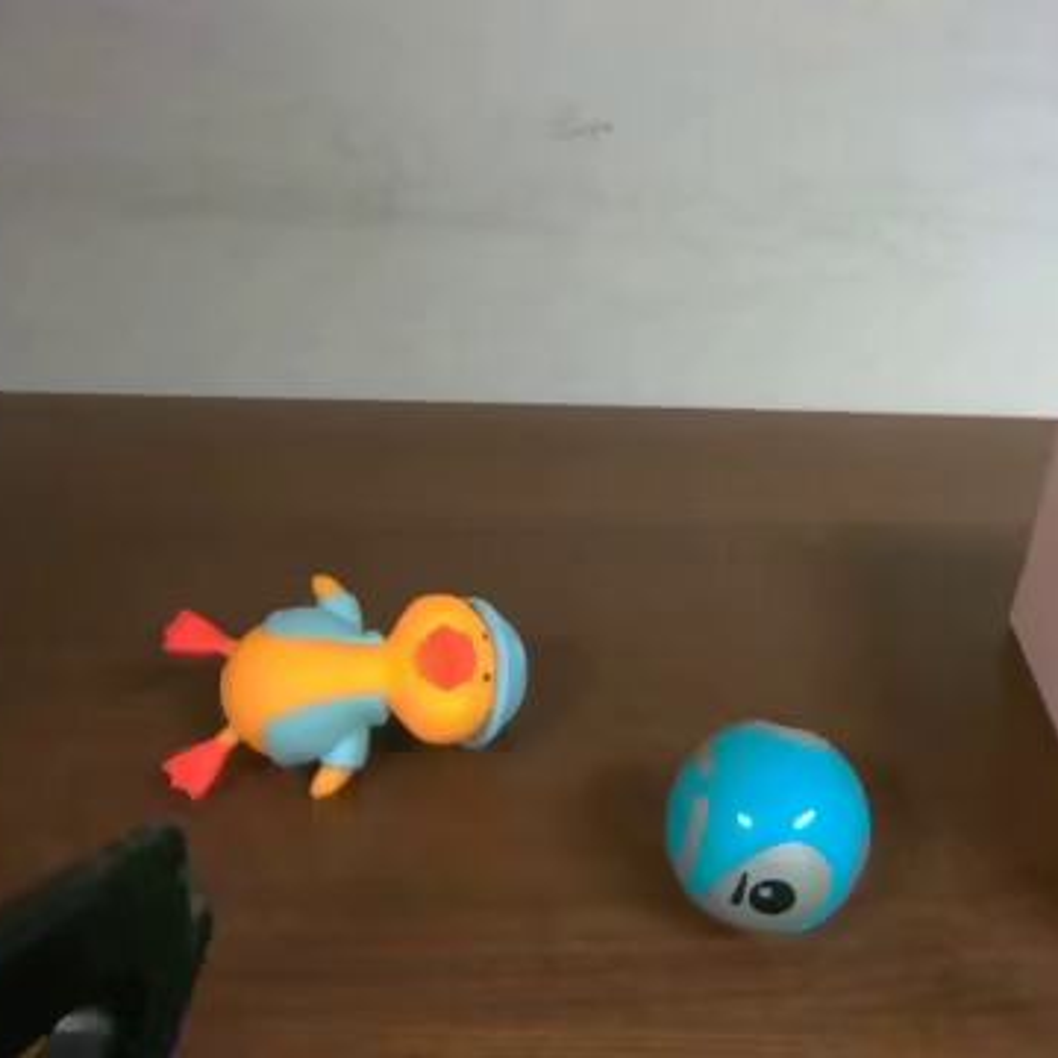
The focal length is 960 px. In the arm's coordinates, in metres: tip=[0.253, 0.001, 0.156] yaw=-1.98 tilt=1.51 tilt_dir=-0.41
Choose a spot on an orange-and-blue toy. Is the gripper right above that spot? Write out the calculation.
Orange-and-blue toy: pixel (318, 677)
Spot straight below the gripper: below the image
Offset right in the image ≈ -0.109 m
Offset up in the image ≈ 0.179 m
Image right, in the arm's axes = (cos(yaw), sin(yaw)) = (cos(-1.98), sin(-1.98)) = (-0.398, -0.917)
Image up, in the arm's axes = (-sin(yaw), cos(yaw)) = (0.917, -0.398)
Move = offset right × image right + offset up × image up = -0.109 × (-0.398, -0.917) + 0.179 × (0.917, -0.398) = (0.208, 0.029) m
New position = tip + move = (0.253, 0.001) + (0.208, 0.029) = (0.461, 0.030) m
Length of the move = √(0.208² + 0.029²) = 0.210 m
Lined up (within 0.02 m)? 0.210 ≥ 0.02, so no
